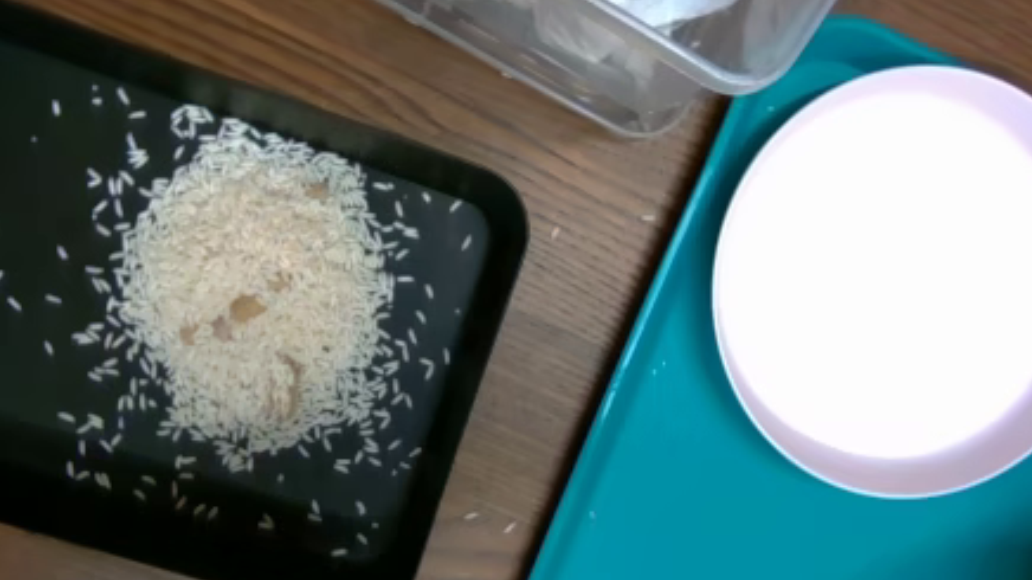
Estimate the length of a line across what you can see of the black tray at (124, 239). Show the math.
Actual size ≈ 20.1 cm
Endpoints: (29, 528), (183, 65)
Size in pixels = √((183 − 29)² + (528 − 65)²) = 488 px
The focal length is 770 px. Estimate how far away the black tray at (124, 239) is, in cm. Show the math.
Depth = focal length × actual size / size in pixels = 770 × 20.1 / 488 = 31.7 cm
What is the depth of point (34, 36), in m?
0.303
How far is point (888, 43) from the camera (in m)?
0.326
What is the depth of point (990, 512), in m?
0.366
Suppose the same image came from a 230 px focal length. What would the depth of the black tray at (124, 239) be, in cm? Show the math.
Depth = focal length × actual size / size in pixels = 230 × 20.1 / 488 = 9.5 cm
